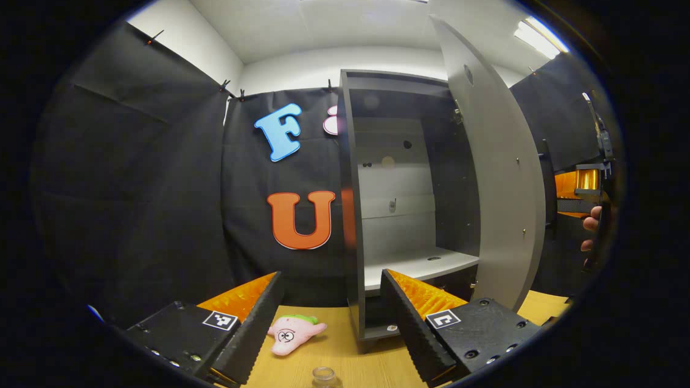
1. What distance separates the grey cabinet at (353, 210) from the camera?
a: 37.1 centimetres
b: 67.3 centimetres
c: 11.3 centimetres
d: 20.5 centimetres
a
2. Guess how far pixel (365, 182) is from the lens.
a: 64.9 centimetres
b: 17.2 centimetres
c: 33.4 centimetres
a
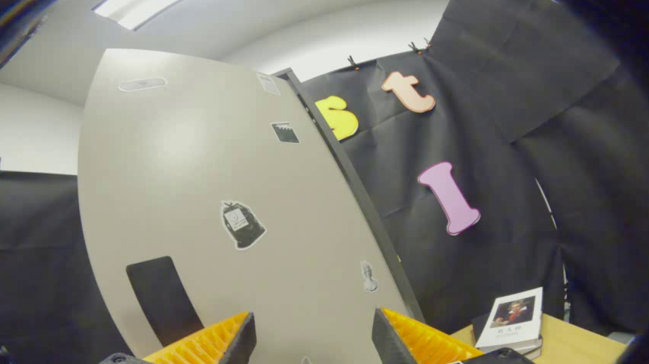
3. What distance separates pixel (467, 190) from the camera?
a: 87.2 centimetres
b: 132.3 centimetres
a
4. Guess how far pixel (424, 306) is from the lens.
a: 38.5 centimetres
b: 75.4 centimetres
b
